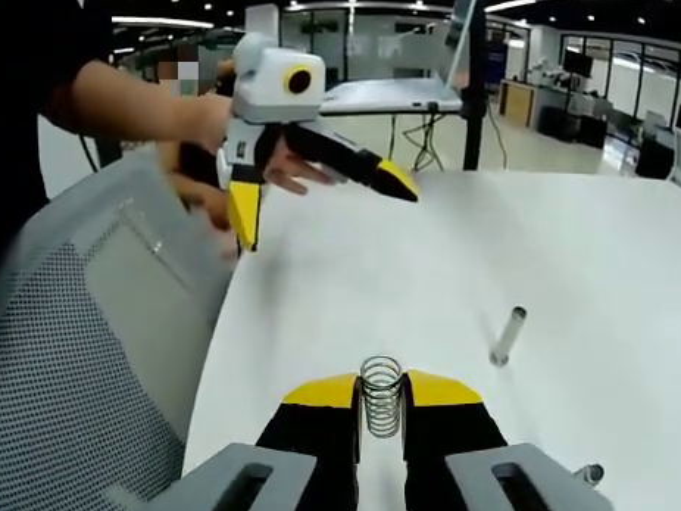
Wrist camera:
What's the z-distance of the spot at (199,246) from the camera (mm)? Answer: 320 mm from the camera.
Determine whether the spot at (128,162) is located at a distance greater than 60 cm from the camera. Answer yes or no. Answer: No.
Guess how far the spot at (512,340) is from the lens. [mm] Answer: 206 mm.
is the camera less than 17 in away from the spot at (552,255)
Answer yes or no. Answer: Yes.
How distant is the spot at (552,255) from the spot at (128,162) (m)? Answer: About 0.488 m.
